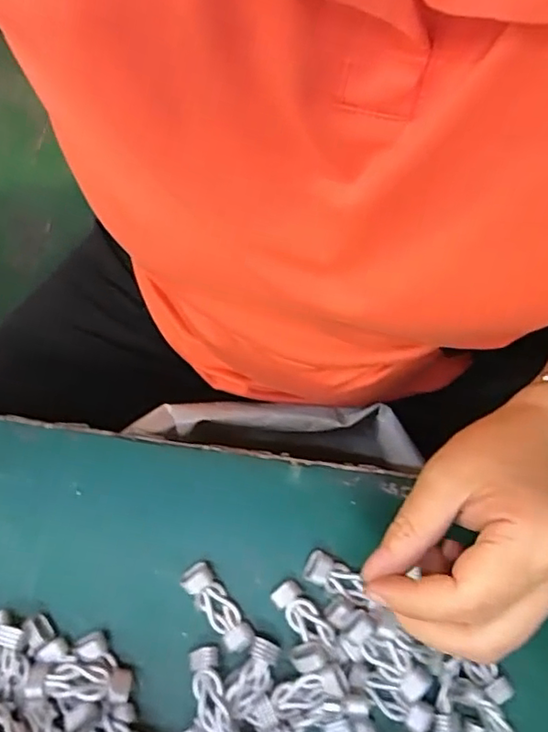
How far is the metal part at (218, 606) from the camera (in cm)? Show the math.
Edge pixels: (190, 567), (248, 648)
True size ≈ 5.0 cm
Apparent size = sqrt((248 - 190)^2 + (648 - 567)^2) = 100 px
Focal length ≈ 560 px
Depth = focal length * true size / apparent size = 560 * 5.0 / 100 = 28.0 cm
